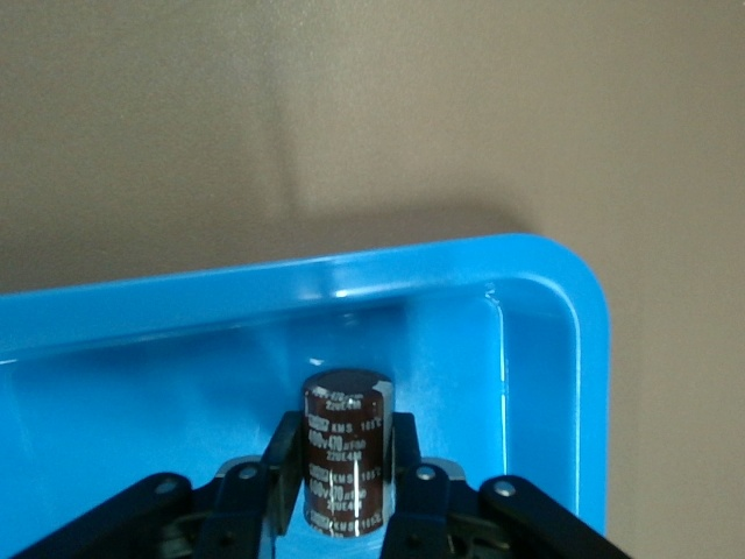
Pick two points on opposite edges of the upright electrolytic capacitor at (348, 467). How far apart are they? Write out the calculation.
Actual size ~ 5.2 cm
Endpoints: (348, 368), (348, 537)
Apparent size = 537 - 368 = 169 px
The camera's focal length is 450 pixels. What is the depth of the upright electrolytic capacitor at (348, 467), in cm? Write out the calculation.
Depth = focal length * actual size / apparent size = 450 * 5.2 / 169 = 13.8 cm
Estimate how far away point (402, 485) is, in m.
0.115
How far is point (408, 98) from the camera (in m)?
0.150
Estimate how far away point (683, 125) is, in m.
0.176
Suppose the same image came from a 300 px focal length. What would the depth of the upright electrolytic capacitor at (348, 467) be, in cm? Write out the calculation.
Depth = focal length * actual size / apparent size = 300 * 5.2 / 169 = 9.2 cm
